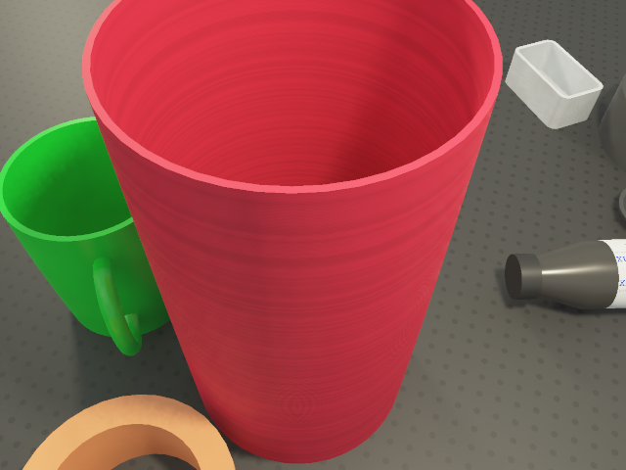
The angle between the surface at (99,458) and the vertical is 0 deg.
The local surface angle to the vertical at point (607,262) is 75 deg.
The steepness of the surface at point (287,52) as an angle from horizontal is 90 deg.
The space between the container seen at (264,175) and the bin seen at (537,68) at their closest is 9.4 inches.
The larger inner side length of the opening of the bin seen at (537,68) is 2.7 inches.
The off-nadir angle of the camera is 38 deg.
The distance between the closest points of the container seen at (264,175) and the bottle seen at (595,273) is 3.1 inches.
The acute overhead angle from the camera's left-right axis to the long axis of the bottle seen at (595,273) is 2 deg.
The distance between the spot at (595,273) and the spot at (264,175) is 8.4 inches.
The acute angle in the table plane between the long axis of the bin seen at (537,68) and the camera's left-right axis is 68 deg.
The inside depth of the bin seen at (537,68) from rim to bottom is 1.2 inches.
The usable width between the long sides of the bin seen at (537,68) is 1.4 inches.
